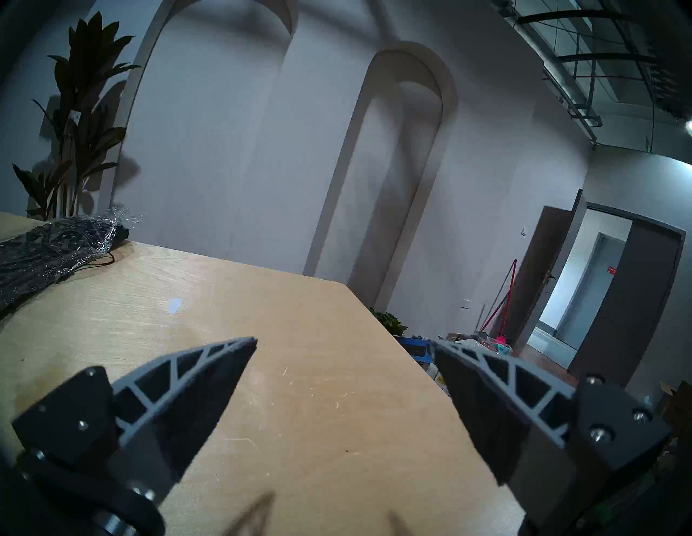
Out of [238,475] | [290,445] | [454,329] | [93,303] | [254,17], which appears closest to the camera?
[238,475]

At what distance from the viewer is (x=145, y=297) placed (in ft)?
1.105

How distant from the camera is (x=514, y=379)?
71 mm

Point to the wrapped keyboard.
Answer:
(37, 247)

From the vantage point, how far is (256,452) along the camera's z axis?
0.193 meters

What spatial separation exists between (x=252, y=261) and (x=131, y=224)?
0.811 metres

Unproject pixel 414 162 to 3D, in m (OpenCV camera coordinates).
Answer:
(0.589, -0.841, 2.078)

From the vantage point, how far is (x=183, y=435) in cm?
6.5

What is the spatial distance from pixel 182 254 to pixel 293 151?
1233 millimetres

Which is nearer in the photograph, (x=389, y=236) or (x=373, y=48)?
(x=373, y=48)

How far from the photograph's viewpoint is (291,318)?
0.430m

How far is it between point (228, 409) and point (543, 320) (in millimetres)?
6145

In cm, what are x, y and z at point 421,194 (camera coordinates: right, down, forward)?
(64.2, -58.7, 209.7)

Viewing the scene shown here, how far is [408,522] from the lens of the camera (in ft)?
0.548

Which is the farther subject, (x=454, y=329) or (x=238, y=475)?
(x=454, y=329)

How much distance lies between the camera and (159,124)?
1.392 m

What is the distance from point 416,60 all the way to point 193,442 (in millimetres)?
2440

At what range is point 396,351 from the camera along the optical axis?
0.440 metres
